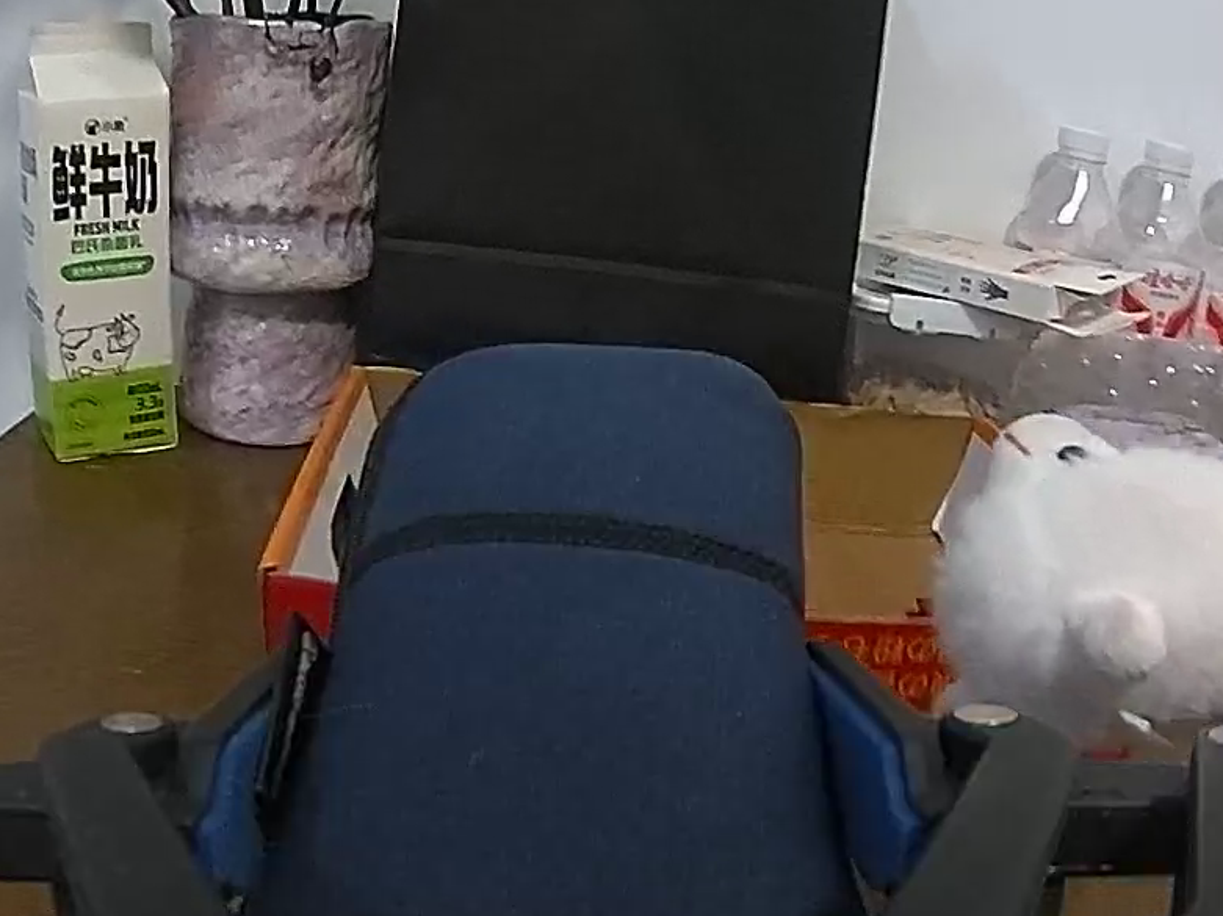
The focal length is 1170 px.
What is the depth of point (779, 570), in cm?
14.1
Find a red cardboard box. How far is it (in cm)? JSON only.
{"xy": [876, 473], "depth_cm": 59.9}
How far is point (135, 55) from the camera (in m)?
0.58
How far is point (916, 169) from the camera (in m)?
0.70
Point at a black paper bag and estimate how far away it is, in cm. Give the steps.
Location: (631, 85)
Edge pixels: (387, 105), (866, 163)
Size in the image = sqrt((866 - 387)**2 + (163 - 105)**2) = 482 px
Real size ~ 25.1 cm
Depth = focal length * real size / size in the image = 1170 * 25.1 / 482 = 60.9 cm
